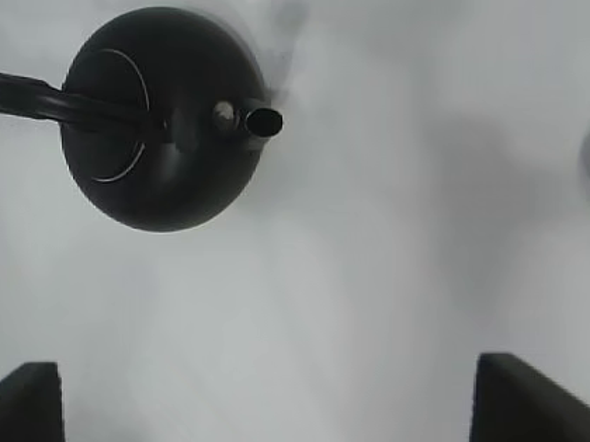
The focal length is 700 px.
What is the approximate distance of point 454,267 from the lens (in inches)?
14.32

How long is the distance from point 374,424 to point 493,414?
11.37 inches

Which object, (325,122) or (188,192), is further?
(325,122)

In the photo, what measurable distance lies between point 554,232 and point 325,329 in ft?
0.440

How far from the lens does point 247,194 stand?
43.3 centimetres

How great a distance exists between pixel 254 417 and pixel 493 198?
0.637 ft

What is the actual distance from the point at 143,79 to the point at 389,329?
183 millimetres

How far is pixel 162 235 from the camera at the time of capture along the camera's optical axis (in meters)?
0.473

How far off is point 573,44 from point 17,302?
443mm

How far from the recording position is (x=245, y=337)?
0.434 m

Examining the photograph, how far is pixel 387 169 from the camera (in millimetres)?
384

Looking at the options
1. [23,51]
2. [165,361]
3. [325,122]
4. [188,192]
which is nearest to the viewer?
[188,192]

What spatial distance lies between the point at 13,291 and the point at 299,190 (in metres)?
0.286

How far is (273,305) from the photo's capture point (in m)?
0.423

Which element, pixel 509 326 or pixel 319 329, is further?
pixel 319 329

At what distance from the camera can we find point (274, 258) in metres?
0.423

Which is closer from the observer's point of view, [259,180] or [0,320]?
[259,180]

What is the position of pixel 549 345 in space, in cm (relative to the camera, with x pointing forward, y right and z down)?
(34.0, 11.9, 5.8)

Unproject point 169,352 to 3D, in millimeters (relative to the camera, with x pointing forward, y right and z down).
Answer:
(469, -85, 89)

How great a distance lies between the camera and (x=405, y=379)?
37.8cm

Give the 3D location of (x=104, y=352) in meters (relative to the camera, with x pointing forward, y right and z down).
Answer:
(0.503, -0.138, 0.096)

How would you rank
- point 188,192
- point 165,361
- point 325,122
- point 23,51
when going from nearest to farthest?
point 188,192, point 325,122, point 165,361, point 23,51

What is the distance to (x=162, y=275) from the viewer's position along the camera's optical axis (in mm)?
473
